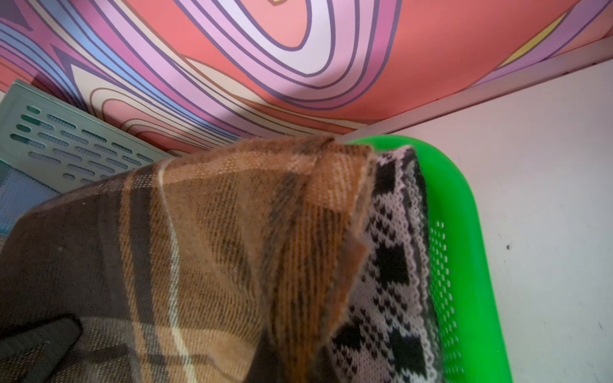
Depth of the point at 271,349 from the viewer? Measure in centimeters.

6.7cm.

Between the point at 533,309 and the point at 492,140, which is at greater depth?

The point at 492,140.

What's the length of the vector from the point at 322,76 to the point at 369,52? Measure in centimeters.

5.6cm.

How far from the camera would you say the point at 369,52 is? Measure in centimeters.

23.5cm.

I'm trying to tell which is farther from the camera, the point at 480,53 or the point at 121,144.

The point at 121,144.

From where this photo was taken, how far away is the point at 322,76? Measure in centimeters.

26.1cm.

